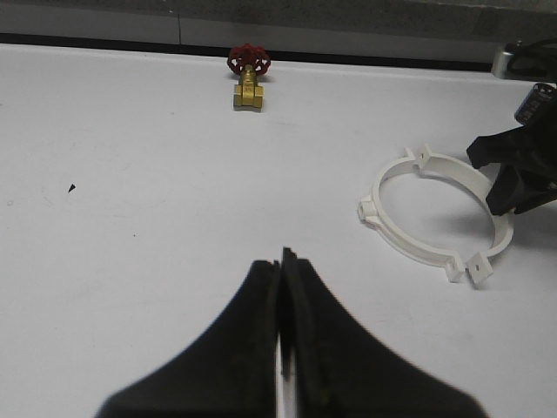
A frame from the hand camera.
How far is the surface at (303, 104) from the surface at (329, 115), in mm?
roughly 36 millimeters
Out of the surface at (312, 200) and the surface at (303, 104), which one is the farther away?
the surface at (303, 104)
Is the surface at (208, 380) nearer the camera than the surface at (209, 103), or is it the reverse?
the surface at (208, 380)
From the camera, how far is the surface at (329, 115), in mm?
roughly 516 millimeters
